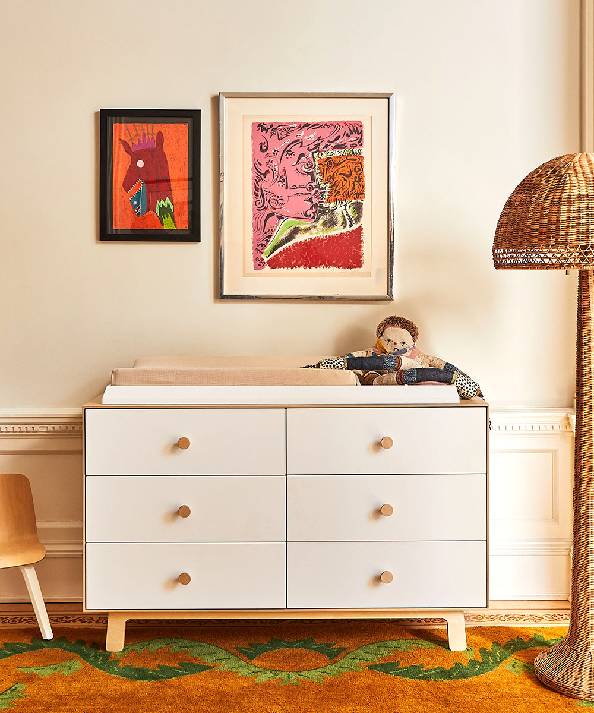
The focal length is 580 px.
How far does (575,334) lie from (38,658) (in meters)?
2.25

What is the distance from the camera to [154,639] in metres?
1.96

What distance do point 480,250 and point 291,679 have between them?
65.0 inches

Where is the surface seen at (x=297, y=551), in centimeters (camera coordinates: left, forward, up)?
(0, 180, -61)

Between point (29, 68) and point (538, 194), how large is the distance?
1.88 meters

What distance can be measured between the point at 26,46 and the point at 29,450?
1527 millimetres

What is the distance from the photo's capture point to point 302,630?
2031 mm

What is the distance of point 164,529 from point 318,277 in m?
1.07

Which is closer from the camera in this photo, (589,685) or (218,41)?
(589,685)

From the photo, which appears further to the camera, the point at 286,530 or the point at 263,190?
the point at 263,190

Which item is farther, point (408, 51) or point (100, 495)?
point (408, 51)

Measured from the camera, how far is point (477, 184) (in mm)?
2244

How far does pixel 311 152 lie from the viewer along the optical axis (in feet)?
7.24

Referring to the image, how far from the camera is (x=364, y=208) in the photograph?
87.6 inches

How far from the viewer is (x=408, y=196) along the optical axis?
7.36 ft

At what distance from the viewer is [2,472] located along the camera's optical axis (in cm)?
225

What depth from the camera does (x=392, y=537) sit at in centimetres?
180

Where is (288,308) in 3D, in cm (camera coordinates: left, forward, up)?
(3, 225, 19)

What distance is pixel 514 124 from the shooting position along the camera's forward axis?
2234mm

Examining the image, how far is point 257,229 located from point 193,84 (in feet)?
1.95

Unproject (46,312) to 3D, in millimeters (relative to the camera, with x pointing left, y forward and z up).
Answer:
(966, 2229, 170)
